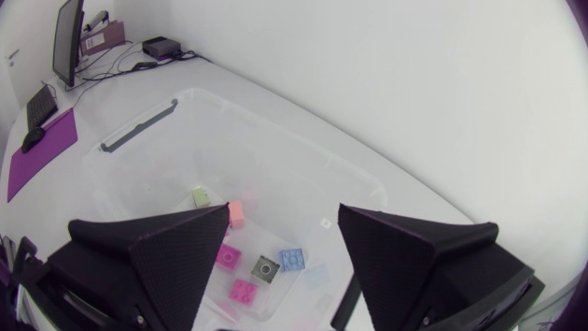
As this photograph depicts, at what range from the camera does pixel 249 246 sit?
30.7 cm

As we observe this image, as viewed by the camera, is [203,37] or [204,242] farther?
[203,37]

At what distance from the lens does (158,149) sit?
0.247 meters

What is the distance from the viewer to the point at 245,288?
0.799 feet

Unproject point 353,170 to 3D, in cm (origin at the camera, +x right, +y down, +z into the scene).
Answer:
(6.0, 0.5, 20.8)

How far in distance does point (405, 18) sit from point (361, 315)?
0.548m

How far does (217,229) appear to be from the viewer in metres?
0.092

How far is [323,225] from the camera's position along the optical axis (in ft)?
0.864

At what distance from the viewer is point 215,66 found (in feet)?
2.286

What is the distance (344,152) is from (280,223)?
267mm

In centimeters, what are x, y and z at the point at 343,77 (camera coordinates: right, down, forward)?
(12.3, -21.7, 48.5)

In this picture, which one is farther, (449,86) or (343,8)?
(343,8)

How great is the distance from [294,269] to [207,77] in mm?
640

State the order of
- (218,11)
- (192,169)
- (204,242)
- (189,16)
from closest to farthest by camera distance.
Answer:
(204,242) → (192,169) → (218,11) → (189,16)

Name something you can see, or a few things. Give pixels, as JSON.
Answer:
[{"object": "clear plastic container", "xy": [304, 155]}]

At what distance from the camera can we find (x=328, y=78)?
0.512m

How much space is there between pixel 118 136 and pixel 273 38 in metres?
0.503

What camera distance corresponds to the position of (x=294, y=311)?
25.1 cm
